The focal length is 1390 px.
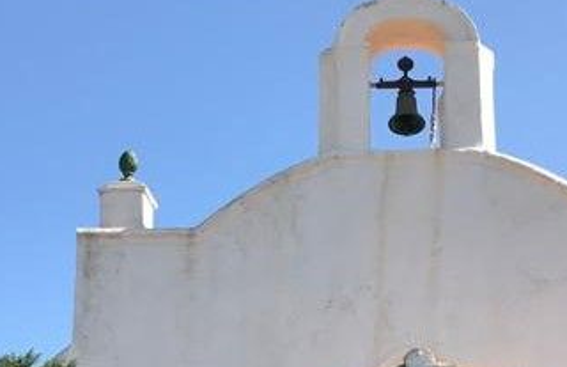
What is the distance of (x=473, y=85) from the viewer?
32.3 feet

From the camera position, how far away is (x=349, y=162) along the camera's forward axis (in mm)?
9646

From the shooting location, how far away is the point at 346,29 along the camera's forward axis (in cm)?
990

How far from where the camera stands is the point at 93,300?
31.4ft

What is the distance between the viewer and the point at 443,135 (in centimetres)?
977

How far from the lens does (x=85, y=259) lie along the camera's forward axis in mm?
9678

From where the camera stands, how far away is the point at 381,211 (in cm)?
952
